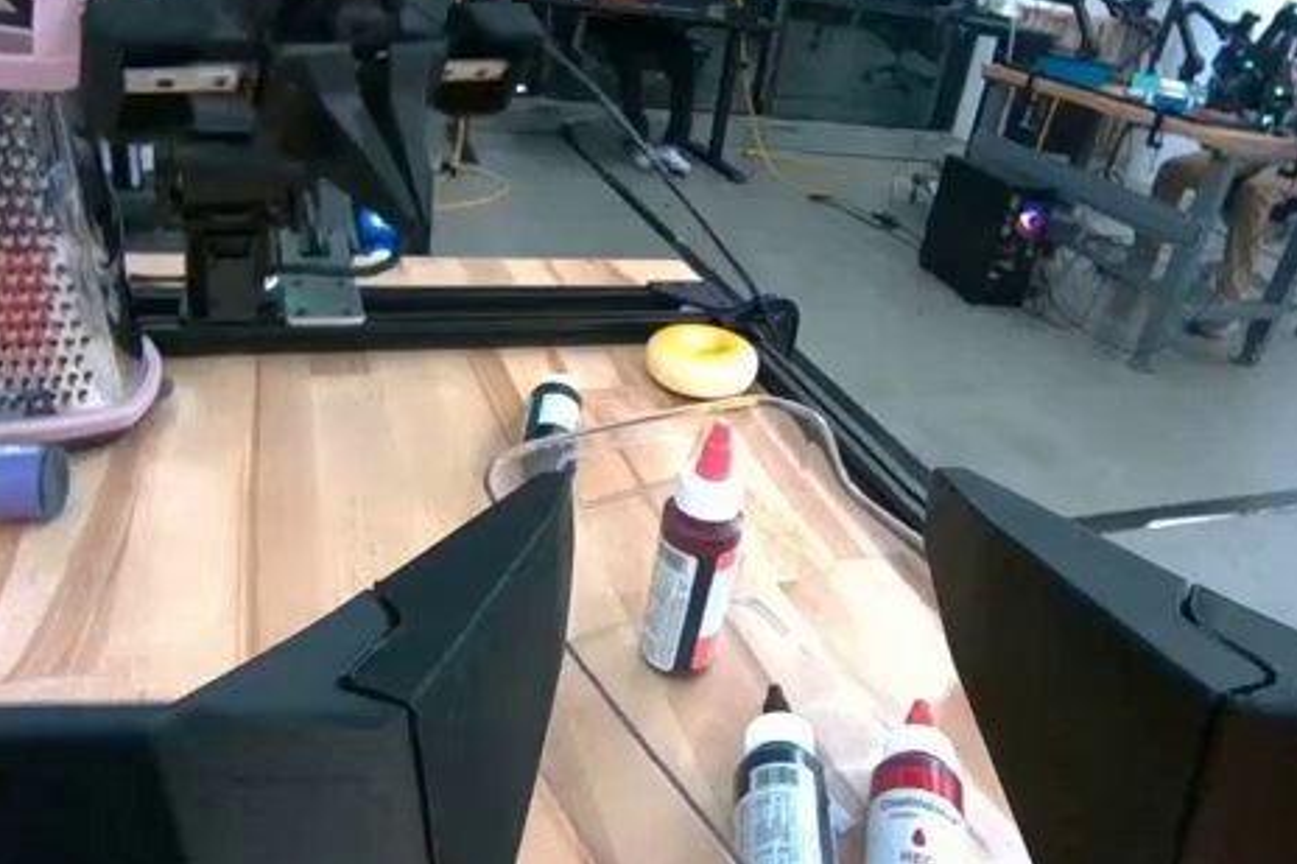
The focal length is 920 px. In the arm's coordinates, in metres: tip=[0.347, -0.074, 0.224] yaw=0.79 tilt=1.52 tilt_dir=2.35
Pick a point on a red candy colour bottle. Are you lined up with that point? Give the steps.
Red candy colour bottle: at (918, 837)
Where the gripper would land, going straight down: below the image
Error right in the image ≈ 0.096 m
Error up in the image ≈ 0.133 m
Image right, in the arm's axes = (cos(yaw), sin(yaw)) = (cos(0.79), sin(0.79)) = (0.704, 0.710)
Image up, in the arm's axes = (-sin(yaw), cos(yaw)) = (-0.710, 0.704)
Move = error right × image right + error up × image up = 0.096 × (0.704, 0.710) + 0.133 × (-0.710, 0.704) = (-0.027, 0.162) m
Target = tip + move = (0.347, -0.074) + (-0.027, 0.162) = (0.320, 0.088) m
Distance to move = √((-0.027)² + 0.162²) = 0.164 m
Lined up (within 0.02 m)? 0.164 ≥ 0.02, so no
